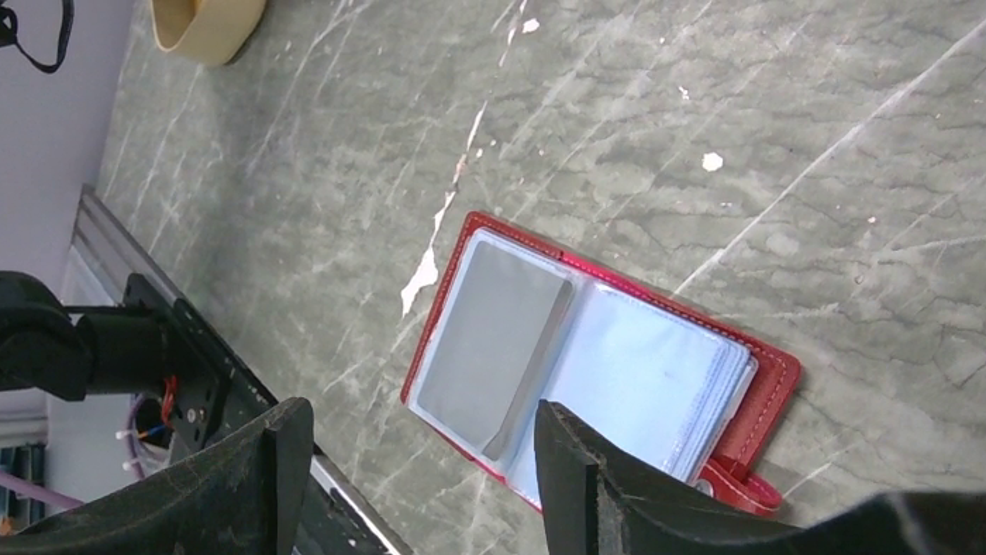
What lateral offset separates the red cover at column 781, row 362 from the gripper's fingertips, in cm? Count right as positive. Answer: 11.4
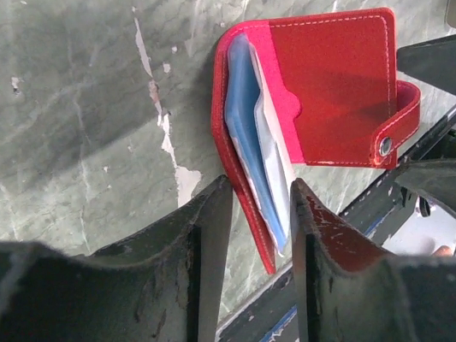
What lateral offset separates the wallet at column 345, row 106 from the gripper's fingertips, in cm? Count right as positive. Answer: 4.2
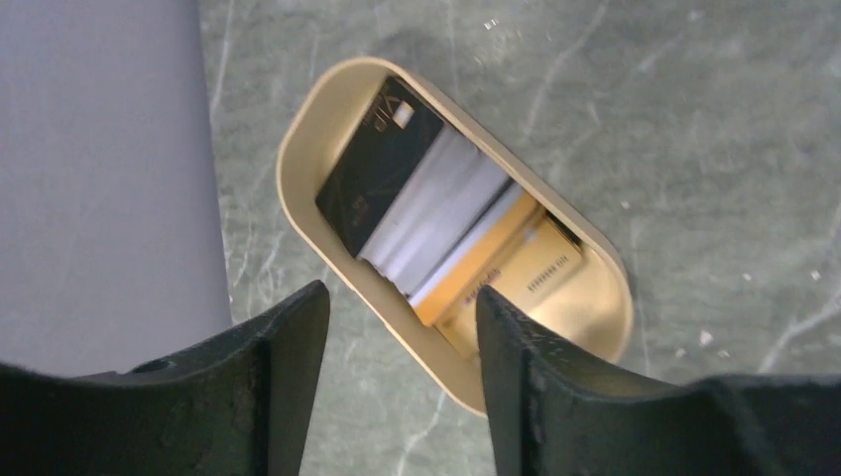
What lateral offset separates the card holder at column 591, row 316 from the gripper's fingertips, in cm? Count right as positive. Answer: 9.1
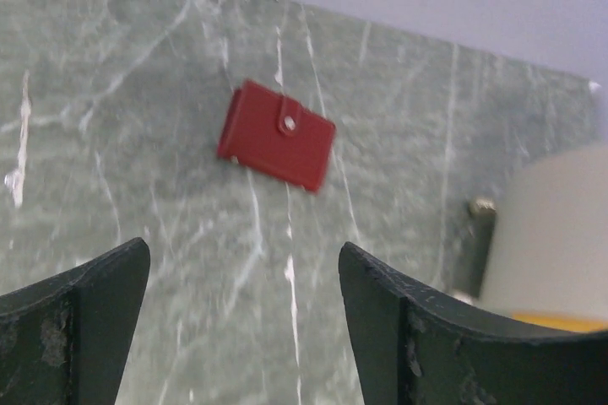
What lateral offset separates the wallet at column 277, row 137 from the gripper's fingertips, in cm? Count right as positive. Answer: 2.3
